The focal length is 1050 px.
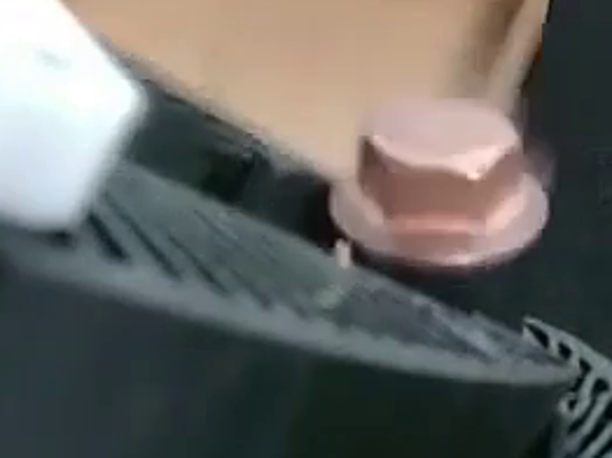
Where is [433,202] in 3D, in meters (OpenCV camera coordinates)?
(0.013, -0.003, 0.111)

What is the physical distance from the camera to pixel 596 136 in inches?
13.90

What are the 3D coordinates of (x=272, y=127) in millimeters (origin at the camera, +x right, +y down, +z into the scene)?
(-11, -34, 355)

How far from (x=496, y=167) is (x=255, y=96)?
26.0cm

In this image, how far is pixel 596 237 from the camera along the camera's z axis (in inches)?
12.71

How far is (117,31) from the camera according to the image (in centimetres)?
38.9

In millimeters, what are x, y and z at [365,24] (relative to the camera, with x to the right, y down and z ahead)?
(22, -76, 389)

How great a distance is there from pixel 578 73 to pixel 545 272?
9.7cm

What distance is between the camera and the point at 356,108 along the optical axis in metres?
0.360

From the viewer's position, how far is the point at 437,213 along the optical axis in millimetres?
111

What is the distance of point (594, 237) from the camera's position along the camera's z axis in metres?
0.323

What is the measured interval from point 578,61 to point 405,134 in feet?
0.933

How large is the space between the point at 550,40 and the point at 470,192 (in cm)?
29.6

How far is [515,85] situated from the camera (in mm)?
364

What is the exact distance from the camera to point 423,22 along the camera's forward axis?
1.274 feet

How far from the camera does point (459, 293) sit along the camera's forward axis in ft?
0.374
